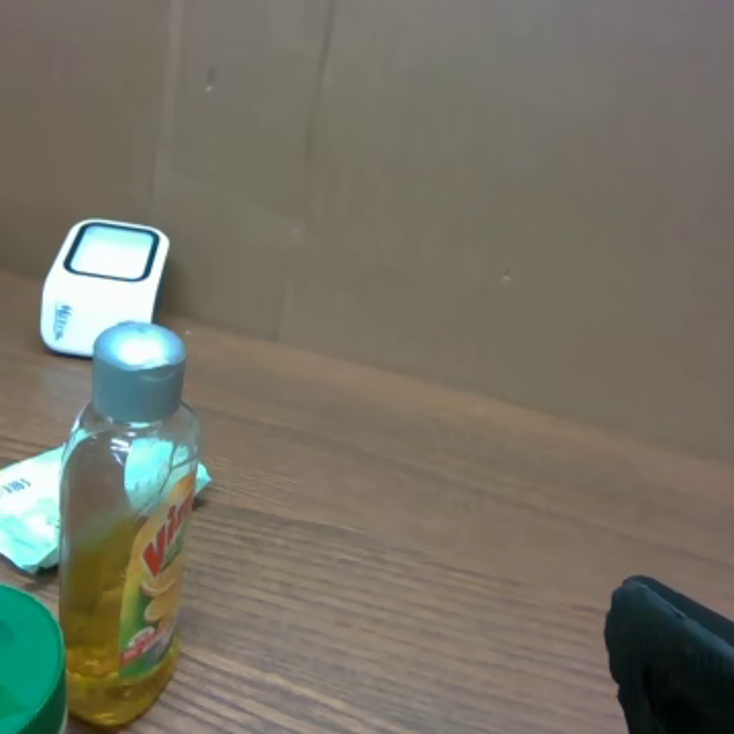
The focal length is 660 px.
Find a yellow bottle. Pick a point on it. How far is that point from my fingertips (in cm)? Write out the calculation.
Where the fingertips would meet: pixel (290, 606), depth ≈ 9.5 cm
Yellow bottle: pixel (131, 551), depth ≈ 23.3 cm
Forward = object depth - fingertip depth = 23.3 - 9.5 = 13.8 cm
Right of the fingertips ≈ -5.6 cm
Down from the fingertips ≈ 3.1 cm
Total distance = √(forward² + right² + down²) = √(13.8² + (-5.6)² + 3.1²) = 15.2 cm
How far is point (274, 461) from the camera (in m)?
0.463
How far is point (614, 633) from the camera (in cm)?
9.3
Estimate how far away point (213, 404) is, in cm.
52.2
